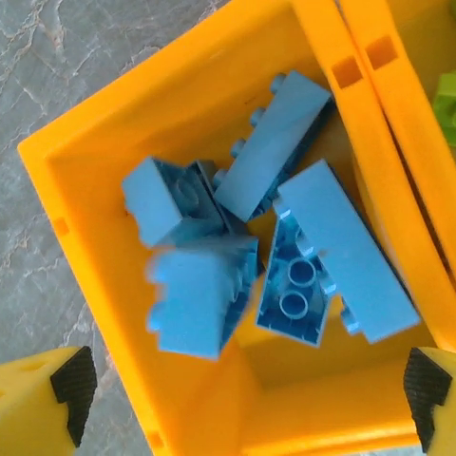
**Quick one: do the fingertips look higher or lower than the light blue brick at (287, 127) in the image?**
The fingertips are lower in the image.

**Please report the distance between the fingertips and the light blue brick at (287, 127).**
Estimated at 9.5 centimeters.

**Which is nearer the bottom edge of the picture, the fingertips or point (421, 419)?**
Point (421, 419) is closer to the bottom edge than the fingertips.

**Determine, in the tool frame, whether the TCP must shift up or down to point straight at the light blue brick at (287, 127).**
Go up.

